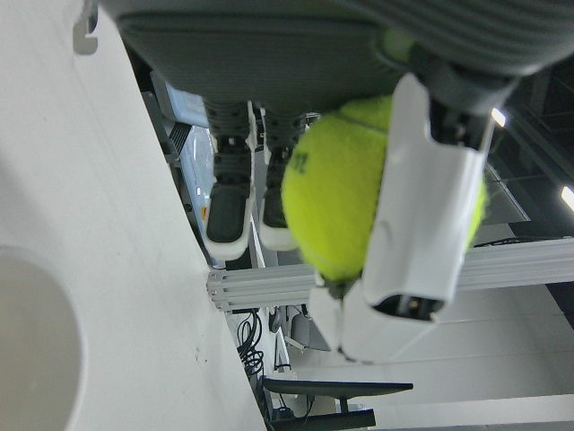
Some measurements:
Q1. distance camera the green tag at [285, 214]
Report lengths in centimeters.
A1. The camera can't see the green tag from here.

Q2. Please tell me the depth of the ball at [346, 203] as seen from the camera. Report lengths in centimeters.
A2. Its depth is about 9.9 cm.

